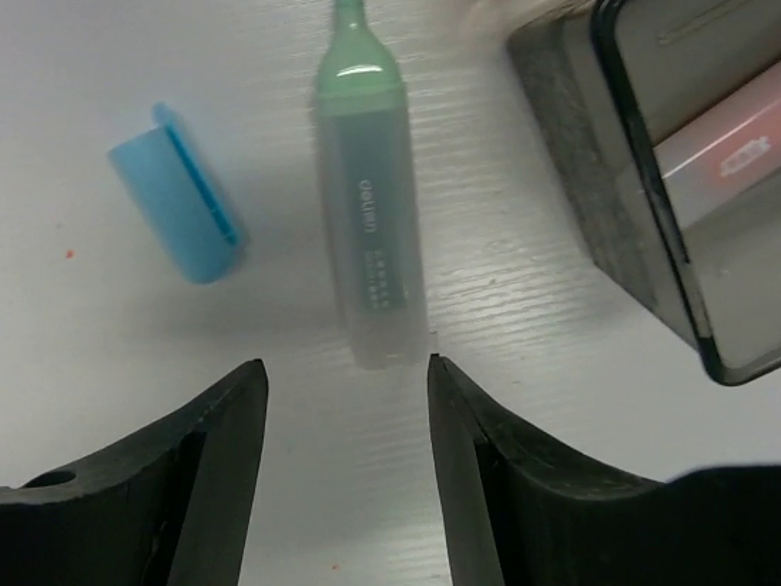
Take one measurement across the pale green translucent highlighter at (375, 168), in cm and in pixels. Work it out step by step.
Actual size: about 2.6 cm
Endpoints: (319, 173), (413, 165)
Size in pixels = sqrt((413 - 319)^2 + (173 - 165)^2) = 94 px
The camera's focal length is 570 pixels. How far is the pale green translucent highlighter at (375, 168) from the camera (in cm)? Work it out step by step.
Distance from the camera = focal length * actual size / size in pixels = 570 * 2.6 / 94 = 15.8 cm
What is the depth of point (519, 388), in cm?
18.8
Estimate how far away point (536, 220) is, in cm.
16.7
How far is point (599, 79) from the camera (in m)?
0.10
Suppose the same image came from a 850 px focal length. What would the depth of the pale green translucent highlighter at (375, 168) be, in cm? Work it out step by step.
Distance from the camera = focal length * actual size / size in pixels = 850 * 2.6 / 94 = 23.5 cm
